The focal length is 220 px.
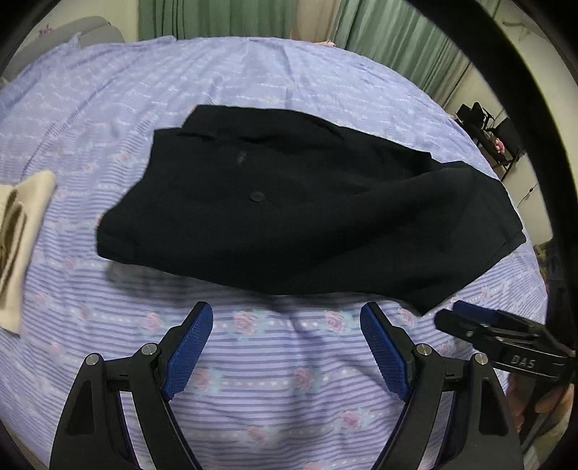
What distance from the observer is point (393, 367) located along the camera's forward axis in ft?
0.23

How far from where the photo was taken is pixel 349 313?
0.20 m

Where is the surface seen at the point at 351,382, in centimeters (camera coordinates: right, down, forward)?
(6.0, 12.3, 16.7)

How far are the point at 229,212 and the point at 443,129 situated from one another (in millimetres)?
736

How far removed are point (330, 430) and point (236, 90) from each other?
51.1 centimetres

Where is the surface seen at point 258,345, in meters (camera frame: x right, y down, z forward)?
(-0.022, 0.084, 0.173)

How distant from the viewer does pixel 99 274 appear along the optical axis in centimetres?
17.0

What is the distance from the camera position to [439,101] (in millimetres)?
1684

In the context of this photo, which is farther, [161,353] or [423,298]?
[423,298]

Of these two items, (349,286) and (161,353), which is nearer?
(161,353)

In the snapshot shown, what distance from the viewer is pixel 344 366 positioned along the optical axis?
0.569 feet

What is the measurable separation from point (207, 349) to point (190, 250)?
8.4cm

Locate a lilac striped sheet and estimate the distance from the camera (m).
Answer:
(289, 379), 0.163 m

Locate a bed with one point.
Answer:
[108,108]

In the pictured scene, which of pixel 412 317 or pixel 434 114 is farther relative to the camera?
pixel 434 114

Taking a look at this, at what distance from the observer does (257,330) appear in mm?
179

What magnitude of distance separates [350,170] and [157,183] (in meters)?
0.23

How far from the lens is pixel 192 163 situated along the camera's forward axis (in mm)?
228

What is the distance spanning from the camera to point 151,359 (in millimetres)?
63
